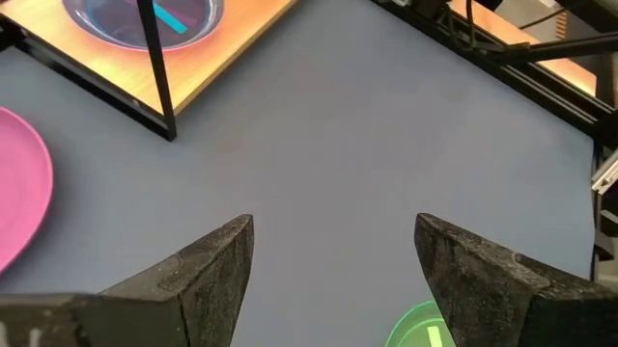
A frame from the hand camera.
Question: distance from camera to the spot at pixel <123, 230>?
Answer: Roughly 28.8 cm.

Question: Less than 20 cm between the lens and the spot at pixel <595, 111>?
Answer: nope

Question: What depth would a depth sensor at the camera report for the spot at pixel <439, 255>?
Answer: 9.0 cm or so.

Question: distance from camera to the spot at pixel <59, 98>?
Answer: About 32.5 cm.

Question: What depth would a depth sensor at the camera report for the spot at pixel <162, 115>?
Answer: 30.0 cm or so.

